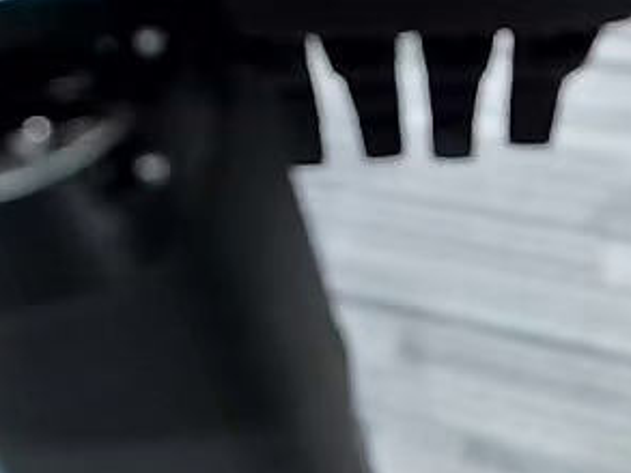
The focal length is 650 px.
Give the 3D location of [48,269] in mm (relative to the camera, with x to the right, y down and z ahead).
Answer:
(-22, 2, 62)

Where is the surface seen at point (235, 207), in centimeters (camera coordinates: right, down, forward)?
(-0.8, -0.3, 7.1)

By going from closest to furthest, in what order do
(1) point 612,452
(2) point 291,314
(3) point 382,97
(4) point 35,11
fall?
(4) point 35,11, (2) point 291,314, (3) point 382,97, (1) point 612,452

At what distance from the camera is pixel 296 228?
0.263 ft

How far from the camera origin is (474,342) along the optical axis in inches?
25.77

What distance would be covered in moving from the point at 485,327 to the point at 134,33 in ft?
2.067

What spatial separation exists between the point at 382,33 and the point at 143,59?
0.085 feet

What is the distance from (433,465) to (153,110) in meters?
0.644

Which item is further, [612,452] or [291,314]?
[612,452]

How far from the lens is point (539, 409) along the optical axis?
0.617 m

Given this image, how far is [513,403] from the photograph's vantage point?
0.628m

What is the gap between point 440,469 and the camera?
0.646 m

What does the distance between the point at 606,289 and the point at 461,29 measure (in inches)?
23.85

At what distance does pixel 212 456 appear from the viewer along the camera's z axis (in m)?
0.078

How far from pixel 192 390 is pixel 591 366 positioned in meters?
0.609

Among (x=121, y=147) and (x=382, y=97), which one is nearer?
(x=121, y=147)

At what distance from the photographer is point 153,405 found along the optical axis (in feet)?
0.238

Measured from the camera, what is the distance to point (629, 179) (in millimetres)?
618

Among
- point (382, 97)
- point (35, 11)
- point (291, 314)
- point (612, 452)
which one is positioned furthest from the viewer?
point (612, 452)

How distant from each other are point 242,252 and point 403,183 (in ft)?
2.162

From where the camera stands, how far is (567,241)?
0.634 m

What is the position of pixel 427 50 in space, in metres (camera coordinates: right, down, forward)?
(0.021, -0.035, 0.118)
